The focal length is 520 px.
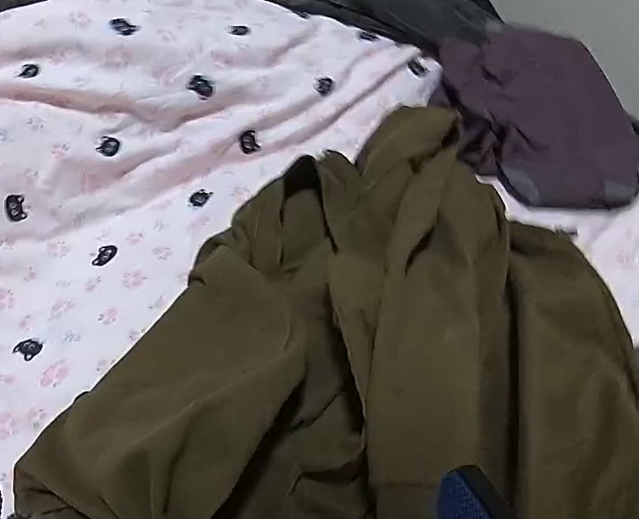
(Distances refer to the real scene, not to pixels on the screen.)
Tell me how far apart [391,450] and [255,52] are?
54.4 cm

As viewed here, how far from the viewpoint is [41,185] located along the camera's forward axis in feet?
1.689

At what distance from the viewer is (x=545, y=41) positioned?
0.678 m

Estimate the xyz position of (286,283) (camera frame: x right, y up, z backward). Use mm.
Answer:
(-30, -21, -467)

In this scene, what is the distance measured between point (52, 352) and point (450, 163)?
0.440m

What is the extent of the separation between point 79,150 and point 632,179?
67.4 centimetres

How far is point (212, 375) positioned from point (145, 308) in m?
0.132

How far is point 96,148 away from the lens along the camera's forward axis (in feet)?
1.803

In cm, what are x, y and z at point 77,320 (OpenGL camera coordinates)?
(-23.1, -5.6, -45.5)

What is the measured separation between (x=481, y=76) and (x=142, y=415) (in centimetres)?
60.1

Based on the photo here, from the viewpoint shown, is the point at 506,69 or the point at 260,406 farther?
the point at 506,69

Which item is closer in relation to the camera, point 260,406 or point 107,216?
point 260,406

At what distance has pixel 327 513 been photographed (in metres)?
0.307

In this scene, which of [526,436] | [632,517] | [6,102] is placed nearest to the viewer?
[632,517]

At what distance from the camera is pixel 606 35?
4.332ft

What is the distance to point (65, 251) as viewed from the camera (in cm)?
53.0

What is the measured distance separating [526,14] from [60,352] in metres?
1.758

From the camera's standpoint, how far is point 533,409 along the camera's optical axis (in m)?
0.346

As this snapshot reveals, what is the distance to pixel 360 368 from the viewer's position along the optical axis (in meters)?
0.332

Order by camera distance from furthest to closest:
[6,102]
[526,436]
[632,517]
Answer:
[6,102]
[526,436]
[632,517]

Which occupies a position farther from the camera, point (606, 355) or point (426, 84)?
point (426, 84)

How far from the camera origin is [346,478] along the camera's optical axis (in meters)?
0.321

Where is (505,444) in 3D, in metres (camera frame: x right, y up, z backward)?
(0.137, -0.125, -0.335)
